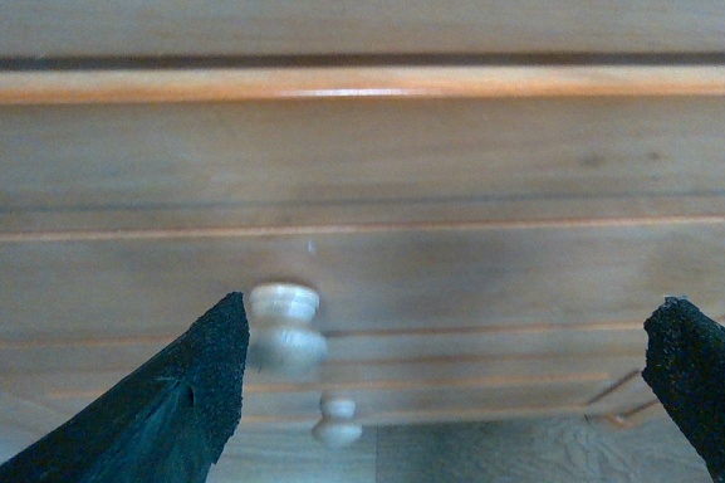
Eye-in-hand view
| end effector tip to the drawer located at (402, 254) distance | 0.02 meters. |
